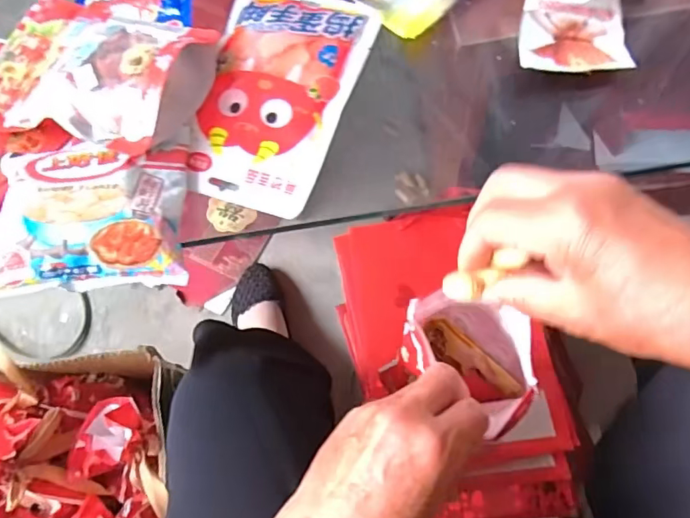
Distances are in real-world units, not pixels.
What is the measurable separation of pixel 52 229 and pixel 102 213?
0.095 ft

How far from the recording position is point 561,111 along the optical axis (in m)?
0.75

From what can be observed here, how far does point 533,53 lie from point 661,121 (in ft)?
1.36

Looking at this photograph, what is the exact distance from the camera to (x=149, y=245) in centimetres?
31.6

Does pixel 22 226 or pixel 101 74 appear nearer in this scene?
pixel 22 226

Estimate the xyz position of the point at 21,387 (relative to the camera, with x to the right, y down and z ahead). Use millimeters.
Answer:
(-305, 122, 497)

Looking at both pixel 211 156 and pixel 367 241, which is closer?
pixel 211 156

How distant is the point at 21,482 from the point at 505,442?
42.8 cm

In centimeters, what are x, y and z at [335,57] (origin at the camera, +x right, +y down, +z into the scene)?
(-0.7, -14.7, 38.6)

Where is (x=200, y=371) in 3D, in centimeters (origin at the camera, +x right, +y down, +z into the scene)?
(-9.1, 7.1, 32.8)

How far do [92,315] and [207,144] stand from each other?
60.0cm

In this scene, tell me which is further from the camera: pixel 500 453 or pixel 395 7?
pixel 500 453

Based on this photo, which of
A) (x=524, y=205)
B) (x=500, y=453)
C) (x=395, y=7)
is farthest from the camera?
(x=500, y=453)

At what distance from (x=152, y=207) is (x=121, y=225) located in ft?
0.07

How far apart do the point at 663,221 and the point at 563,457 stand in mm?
376

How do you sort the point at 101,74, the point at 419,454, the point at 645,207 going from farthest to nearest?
the point at 101,74 > the point at 419,454 > the point at 645,207

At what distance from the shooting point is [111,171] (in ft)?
1.11

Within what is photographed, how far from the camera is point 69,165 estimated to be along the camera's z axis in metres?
0.34

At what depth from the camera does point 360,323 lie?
56.2 centimetres

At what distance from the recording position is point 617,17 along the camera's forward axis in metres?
0.37

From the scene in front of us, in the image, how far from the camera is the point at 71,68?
1.200 ft

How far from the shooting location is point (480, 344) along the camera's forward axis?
43.1cm

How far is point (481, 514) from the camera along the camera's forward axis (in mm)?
503
